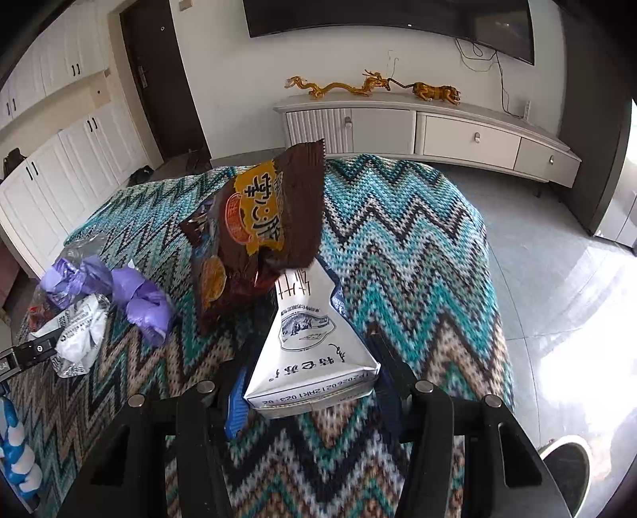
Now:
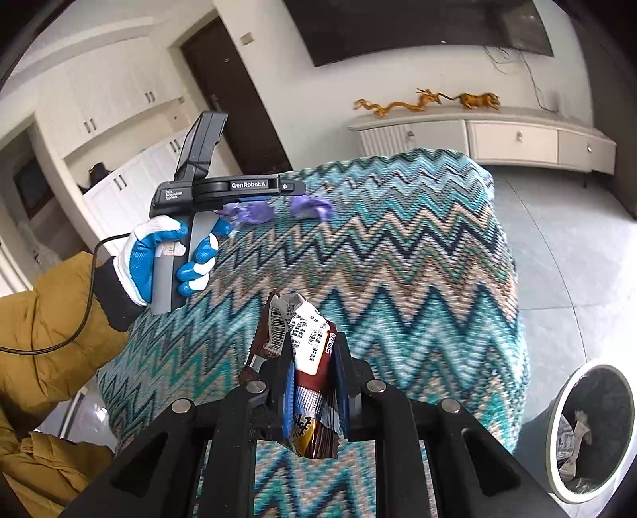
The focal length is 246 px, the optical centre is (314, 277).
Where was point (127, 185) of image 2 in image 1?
[38, 174]
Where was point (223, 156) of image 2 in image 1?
[142, 136]
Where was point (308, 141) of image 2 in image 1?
[230, 123]
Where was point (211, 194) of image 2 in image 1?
out of view
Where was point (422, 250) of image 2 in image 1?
[360, 486]
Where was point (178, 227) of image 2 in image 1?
out of view
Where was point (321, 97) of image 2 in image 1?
[251, 72]
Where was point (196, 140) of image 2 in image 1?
moved
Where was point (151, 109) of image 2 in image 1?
[74, 83]
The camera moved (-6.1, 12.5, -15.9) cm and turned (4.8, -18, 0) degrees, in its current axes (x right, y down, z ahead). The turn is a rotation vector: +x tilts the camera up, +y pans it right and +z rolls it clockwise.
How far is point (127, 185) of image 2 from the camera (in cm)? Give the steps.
In image 1: (38, 174)
Lens distortion: too large to triangulate
Depth ≈ 151.1 cm
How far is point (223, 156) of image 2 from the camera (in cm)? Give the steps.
In image 1: (142, 136)
Lens distortion: too large to triangulate
Depth ≈ 236.9 cm
